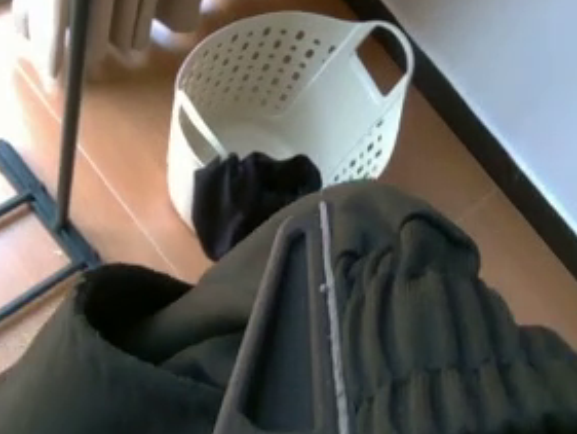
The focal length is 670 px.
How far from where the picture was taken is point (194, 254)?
1368 millimetres

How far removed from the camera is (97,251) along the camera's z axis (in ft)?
4.236

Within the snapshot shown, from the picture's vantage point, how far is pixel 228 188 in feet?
3.508

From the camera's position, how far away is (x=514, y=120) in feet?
5.267

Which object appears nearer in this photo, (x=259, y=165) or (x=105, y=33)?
(x=259, y=165)

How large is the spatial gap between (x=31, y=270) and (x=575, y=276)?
1271 millimetres

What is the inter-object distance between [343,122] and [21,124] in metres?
0.640

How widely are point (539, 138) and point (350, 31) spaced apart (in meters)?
0.562

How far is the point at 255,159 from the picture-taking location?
1083 millimetres

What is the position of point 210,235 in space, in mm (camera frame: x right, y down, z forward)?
(-133, 33, 1160)

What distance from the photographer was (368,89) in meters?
1.325

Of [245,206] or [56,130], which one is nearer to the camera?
[245,206]

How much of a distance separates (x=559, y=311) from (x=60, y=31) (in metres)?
1.315

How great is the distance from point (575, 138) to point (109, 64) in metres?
1.041

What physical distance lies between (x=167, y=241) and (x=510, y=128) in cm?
86.1

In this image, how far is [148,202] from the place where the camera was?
1377 mm

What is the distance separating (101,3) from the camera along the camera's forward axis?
1280mm

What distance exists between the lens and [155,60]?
1522 millimetres

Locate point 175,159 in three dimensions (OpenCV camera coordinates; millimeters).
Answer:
(-201, -101, 1215)

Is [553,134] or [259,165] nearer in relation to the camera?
[259,165]

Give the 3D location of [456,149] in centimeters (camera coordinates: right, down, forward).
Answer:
(44.0, -17.5, 176.0)
